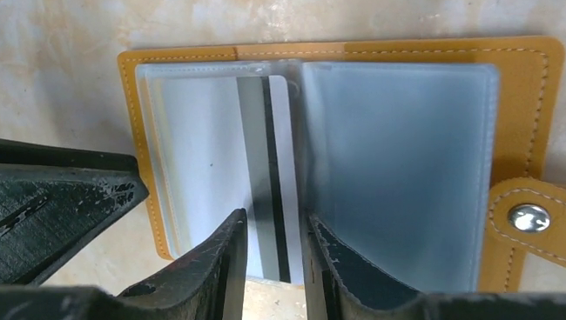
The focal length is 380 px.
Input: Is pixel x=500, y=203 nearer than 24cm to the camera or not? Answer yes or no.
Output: Yes.
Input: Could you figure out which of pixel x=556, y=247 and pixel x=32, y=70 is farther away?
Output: Pixel x=32, y=70, it's more distant.
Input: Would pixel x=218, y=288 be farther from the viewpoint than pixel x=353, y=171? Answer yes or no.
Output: No.
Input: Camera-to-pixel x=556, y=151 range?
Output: It's 11cm away.
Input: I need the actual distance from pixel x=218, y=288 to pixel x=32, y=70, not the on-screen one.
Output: It comes to 18cm.
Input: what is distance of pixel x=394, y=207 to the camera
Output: 13cm or so.
